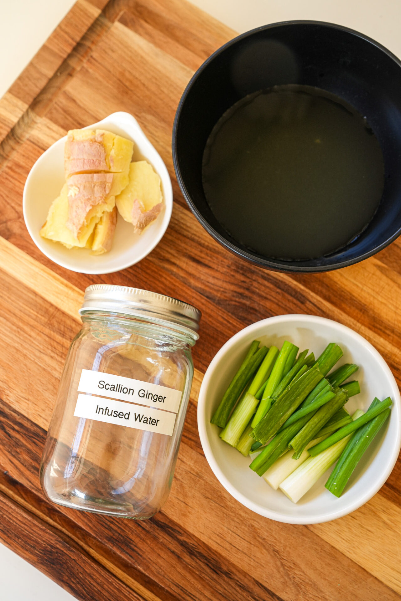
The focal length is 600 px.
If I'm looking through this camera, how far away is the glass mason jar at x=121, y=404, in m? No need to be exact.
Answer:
0.33 m
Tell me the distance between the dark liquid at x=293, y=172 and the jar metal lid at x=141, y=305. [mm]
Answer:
129 mm
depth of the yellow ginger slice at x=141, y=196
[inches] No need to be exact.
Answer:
15 in
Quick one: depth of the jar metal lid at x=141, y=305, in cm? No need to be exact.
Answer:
33 cm
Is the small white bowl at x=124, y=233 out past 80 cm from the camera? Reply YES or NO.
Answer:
NO
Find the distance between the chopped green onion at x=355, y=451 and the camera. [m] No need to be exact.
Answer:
0.36 m
